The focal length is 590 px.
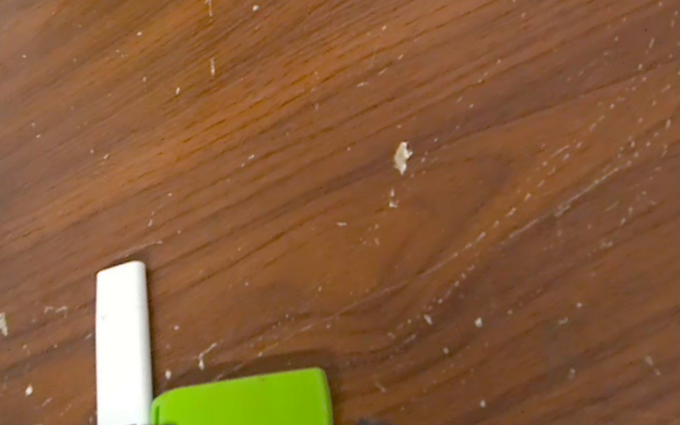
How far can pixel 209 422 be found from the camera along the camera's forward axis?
191 mm

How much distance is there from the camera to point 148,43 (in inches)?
10.27

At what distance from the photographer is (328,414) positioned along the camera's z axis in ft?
0.609

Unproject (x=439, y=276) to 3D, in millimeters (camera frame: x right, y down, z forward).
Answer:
(29, 17, 197)

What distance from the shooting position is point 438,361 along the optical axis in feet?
0.621

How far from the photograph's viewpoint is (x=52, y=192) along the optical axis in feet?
0.807

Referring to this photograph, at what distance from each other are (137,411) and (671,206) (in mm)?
174

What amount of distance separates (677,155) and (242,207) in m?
0.138

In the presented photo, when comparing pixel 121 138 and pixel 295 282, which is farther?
pixel 121 138

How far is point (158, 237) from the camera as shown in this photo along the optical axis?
22.5 cm

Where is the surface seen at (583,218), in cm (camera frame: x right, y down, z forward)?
(7.0, 0.0, 19.3)

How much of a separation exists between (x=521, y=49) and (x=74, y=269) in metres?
0.187

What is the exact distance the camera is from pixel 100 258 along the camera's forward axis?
229mm

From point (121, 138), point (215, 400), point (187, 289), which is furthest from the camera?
point (121, 138)

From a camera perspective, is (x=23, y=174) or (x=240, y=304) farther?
(x=23, y=174)

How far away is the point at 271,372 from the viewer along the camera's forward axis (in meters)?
0.199

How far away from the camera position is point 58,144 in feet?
0.833

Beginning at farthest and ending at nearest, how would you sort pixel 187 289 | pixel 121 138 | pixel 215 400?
pixel 121 138, pixel 187 289, pixel 215 400

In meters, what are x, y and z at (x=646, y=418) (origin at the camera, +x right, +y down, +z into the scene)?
(0.075, 0.047, 0.175)

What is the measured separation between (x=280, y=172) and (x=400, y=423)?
8.8cm

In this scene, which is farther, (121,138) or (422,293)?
(121,138)

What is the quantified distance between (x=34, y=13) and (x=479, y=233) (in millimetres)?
252

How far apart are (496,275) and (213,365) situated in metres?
0.095
